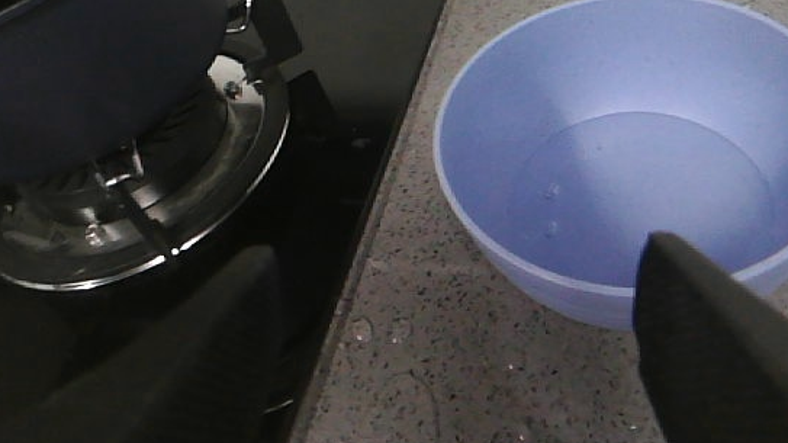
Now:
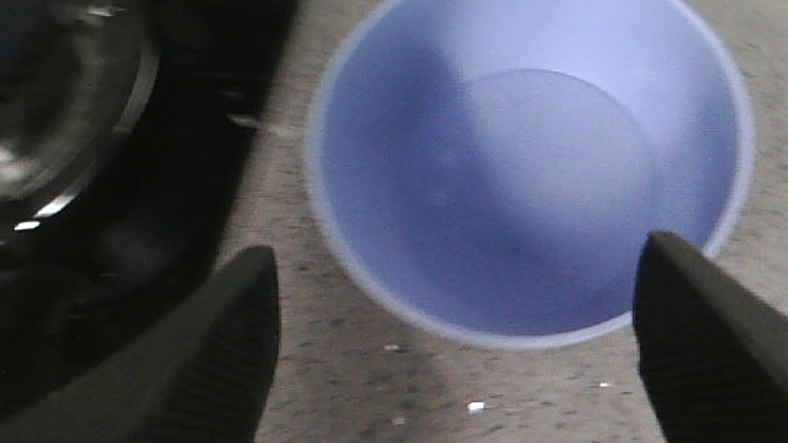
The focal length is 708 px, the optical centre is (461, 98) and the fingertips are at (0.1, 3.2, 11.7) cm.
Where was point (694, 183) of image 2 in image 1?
out of view
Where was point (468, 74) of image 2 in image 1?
[573, 117]
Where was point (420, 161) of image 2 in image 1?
[532, 194]
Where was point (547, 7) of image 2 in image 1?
[648, 47]
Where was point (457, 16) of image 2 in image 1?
[562, 57]
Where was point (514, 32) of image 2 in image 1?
[616, 75]
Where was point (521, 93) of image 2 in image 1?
[626, 134]
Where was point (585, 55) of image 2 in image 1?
[688, 94]
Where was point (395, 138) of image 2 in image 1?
[508, 171]
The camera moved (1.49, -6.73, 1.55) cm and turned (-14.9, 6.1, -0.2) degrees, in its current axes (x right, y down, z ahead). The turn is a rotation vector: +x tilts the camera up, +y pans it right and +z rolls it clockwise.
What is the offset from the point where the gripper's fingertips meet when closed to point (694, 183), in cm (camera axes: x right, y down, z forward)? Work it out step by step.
In image 1: out of view, so can't triangulate
Depth ~ 25.7 cm
Right of the camera = (x - centre x) * depth / focal length = (694 - 461) * 25.7 / 708 = 8.5 cm
Down from the camera = (y - centre y) * depth / focal length = (183 - 98) * 25.7 / 708 = 3.1 cm
From the fingertips = (right, down, depth) - fingertips = (8.5, 3.1, 25.7) - (0.1, 3.2, 11.7) = (8.4, -0.1, 14.0) cm
Would the fingertips close on that exact spot? no
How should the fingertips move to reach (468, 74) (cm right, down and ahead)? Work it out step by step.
In image 1: (573, 117)
Lens distortion: small
Corrected for the turn = (573, 117) rotated by (14.9, -6.1, 0.2) degrees = (499, -69)
Shift in y = -69 - 74 = -143 px
Pixels from centre = -69 - 98 = -167 px
Depth = (focal length * move down - pixels from centre * move ahead) / shift = (708 * (-6.73) - (-167) * 1.55) / (-143) = (-4764.84 - (-258.85)) / (-143) = -4505.99 / (-143) = 31.5 cm
Right of the camera = (x - centre x) * depth / focal length = (468 - 461) * 31.5 / 708 = 0.3 cm
Down from the camera = (y - centre y) * depth / focal length = (74 - 98) * 31.5 / 708 = -1.1 cm
From the fingertips = (right, down, depth) - fingertips = (0.3, -1.1, 31.5) - (0.1, 3.2, 11.7) = (0.2, -4.3, 19.8) cm
Would the fingertips close on that exact spot? no
